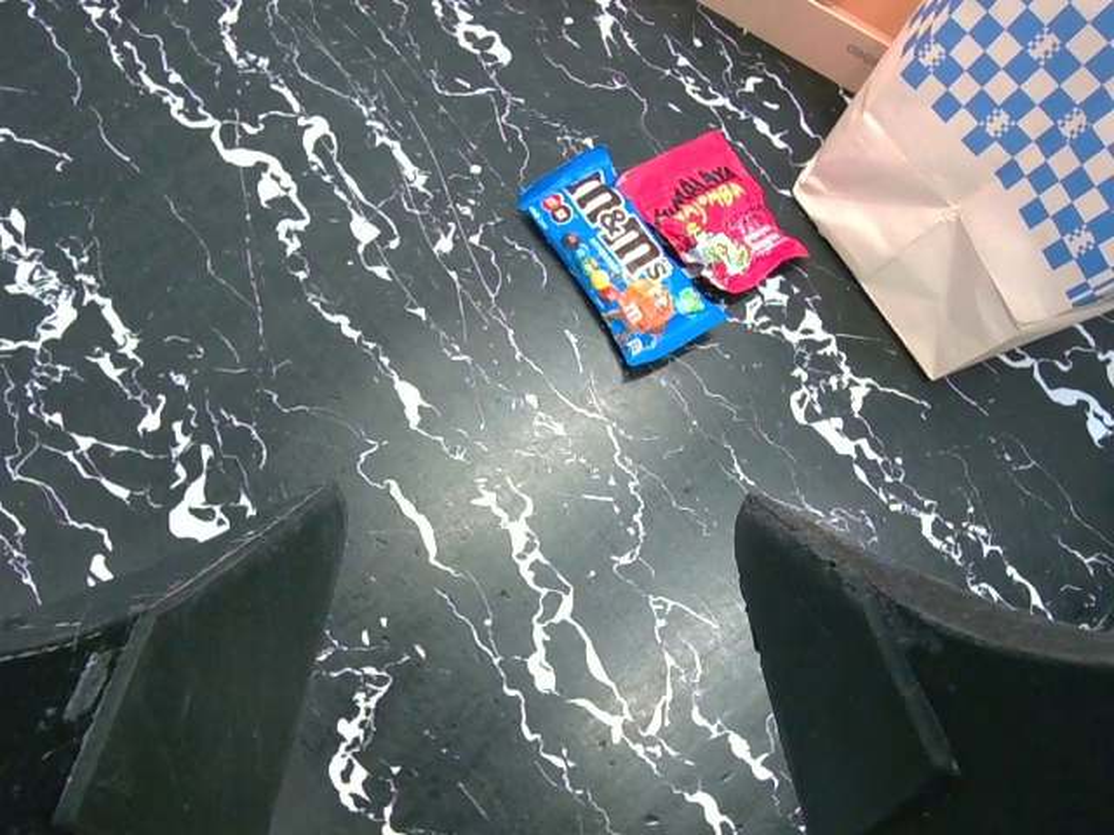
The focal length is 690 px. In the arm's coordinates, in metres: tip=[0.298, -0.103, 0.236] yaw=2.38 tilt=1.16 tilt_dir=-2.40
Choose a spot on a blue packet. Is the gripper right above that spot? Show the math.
Blue packet: pixel (636, 286)
Going straight down, the gripper lands at: (482, 575)
Offset right in the picture ≈ 0.082 m
Offset up in the picture ≈ 0.163 m
Picture right, in the arm's axes = (cos(yaw), sin(yaw)) = (cos(2.38), sin(2.38)) = (-0.724, 0.690)
Picture up, in the arm's axes = (-sin(yaw), cos(yaw)) = (-0.690, -0.724)
Move = offset right × picture right + offset up × picture up = 0.082 × (-0.724, 0.690) + 0.163 × (-0.690, -0.724) = (-0.172, -0.061) m
Goal = tip + move = (0.298, -0.103) + (-0.172, -0.061) = (0.126, -0.164) m
Length of the move = √((-0.172)² + (-0.061)²) = 0.182 m
Lined up (within 0.02 m)? 0.182 ≥ 0.02, so no
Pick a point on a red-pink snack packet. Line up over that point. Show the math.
Red-pink snack packet: pixel (698, 195)
Going straight down, the gripper lands at: (482, 575)
Offset right in the picture ≈ 0.126 m
Offset up in the picture ≈ 0.232 m
Picture right, in the arm's axes = (cos(yaw), sin(yaw)) = (cos(2.38), sin(2.38)) = (-0.724, 0.690)
Picture up, in the arm's axes = (-sin(yaw), cos(yaw)) = (-0.690, -0.724)
Move = offset right × picture right + offset up × picture up = 0.126 × (-0.724, 0.690) + 0.232 × (-0.690, -0.724) = (-0.251, -0.081) m
Goal = tip + move = (0.298, -0.103) + (-0.251, -0.081) = (0.047, -0.184) m
Length of the move = √((-0.251)² + (-0.081)²) = 0.264 m
Lined up already (within 0.02 m)? 0.264 ≥ 0.02, so no
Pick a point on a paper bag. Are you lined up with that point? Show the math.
Paper bag: pixel (961, 183)
Going straight down, the gripper lands at: (482, 575)
Offset right in the picture ≈ 0.238 m
Offset up in the picture ≈ 0.197 m
Picture right, in the arm's axes = (cos(yaw), sin(yaw)) = (cos(2.38), sin(2.38)) = (-0.724, 0.690)
Picture up, in the arm's axes = (-sin(yaw), cos(yaw)) = (-0.690, -0.724)
Move = offset right × picture right + offset up × picture up = 0.238 × (-0.724, 0.690) + 0.197 × (-0.690, -0.724) = (-0.308, 0.022) m
Goal = tip + move = (0.298, -0.103) + (-0.308, 0.022) = (-0.010, -0.081) m
Length of the move = √((-0.308)² + 0.022²) = 0.309 m
Lined up (within 0.02 m)? 0.309 ≥ 0.02, so no
